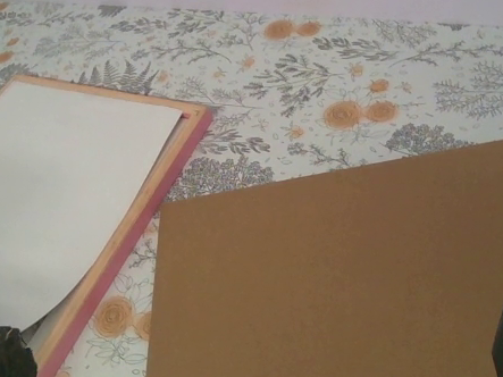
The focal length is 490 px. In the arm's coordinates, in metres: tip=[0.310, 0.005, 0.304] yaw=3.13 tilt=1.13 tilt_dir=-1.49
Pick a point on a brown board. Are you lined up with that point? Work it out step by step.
Brown board: pixel (407, 266)
Going straight down, the gripper lands: below the picture
Error right in the picture ≈ 0.060 m
Error up in the picture ≈ 0.166 m
Picture right, in the arm's axes = (cos(yaw), sin(yaw)) = (cos(3.13), sin(3.13)) = (-1.000, 0.012)
Picture up, in the arm's axes = (-sin(yaw), cos(yaw)) = (-0.012, -1.000)
Move = error right · picture right + error up · picture up = 0.060 · (-1.000, 0.012) + 0.166 · (-0.012, -1.000) = (-0.062, -0.165) m
New position = tip + move = (0.310, 0.005) + (-0.062, -0.165) = (0.248, -0.160) m
Distance to move = √((-0.062)² + (-0.165)²) = 0.176 m
Lined up (within 0.02 m)? 0.176 ≥ 0.02, so no
